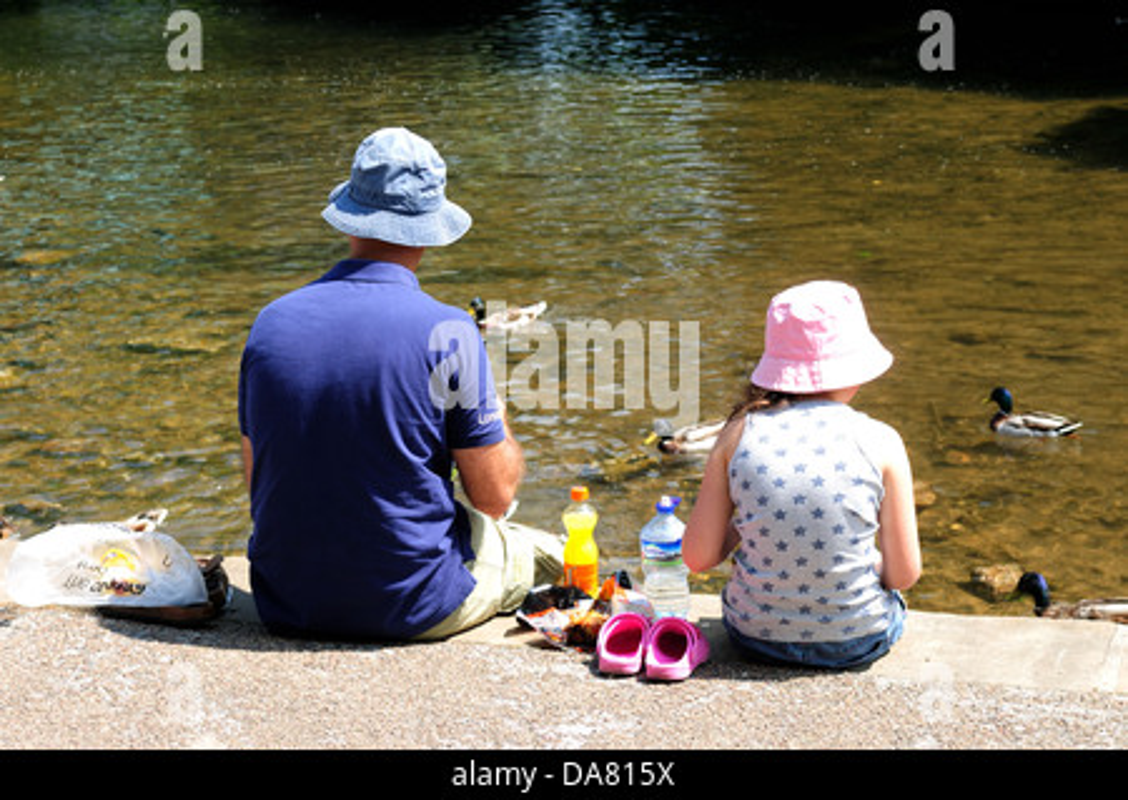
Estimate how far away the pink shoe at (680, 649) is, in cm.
465.8
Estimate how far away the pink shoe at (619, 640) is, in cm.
477.3
